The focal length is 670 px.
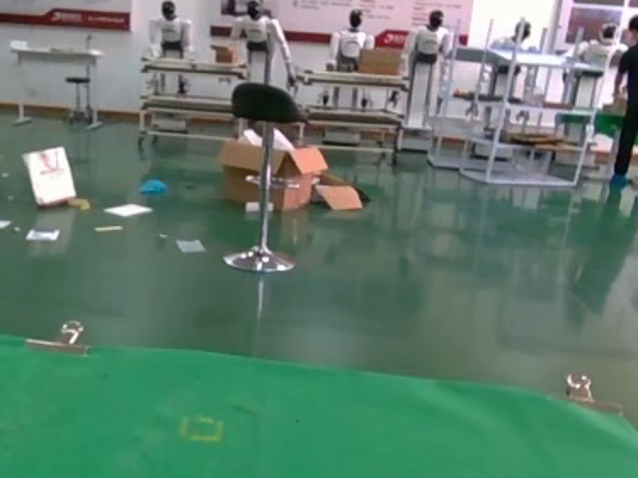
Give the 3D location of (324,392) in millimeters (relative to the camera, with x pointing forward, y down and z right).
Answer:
(710, 163, 5)

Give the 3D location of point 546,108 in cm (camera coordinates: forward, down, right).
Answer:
(512.6, -95.5, 165.5)

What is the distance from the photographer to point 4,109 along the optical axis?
5.651m

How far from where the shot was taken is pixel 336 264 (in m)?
3.252

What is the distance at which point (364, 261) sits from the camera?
332.6 centimetres

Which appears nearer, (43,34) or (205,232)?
(205,232)

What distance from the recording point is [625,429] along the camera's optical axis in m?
0.702

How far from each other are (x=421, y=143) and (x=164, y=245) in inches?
109.50

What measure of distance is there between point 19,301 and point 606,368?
2232 millimetres

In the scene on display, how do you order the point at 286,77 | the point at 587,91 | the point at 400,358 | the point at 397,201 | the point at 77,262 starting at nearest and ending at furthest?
the point at 400,358
the point at 77,262
the point at 397,201
the point at 587,91
the point at 286,77

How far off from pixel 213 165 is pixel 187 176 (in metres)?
0.334

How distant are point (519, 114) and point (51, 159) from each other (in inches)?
136.77

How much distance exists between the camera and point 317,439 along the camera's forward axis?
0.622 metres

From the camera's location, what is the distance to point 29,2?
5.313 meters

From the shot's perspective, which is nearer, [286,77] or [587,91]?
[587,91]

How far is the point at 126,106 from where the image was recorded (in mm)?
5614

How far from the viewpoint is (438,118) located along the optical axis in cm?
533.7

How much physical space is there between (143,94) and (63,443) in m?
5.327

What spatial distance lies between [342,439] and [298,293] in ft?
7.510

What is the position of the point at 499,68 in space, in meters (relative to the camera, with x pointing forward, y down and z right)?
(5.196, -1.265, 1.330)

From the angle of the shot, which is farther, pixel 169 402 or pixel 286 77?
pixel 286 77

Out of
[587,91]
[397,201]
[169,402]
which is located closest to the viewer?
[169,402]

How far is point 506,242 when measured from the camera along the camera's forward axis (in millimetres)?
3728
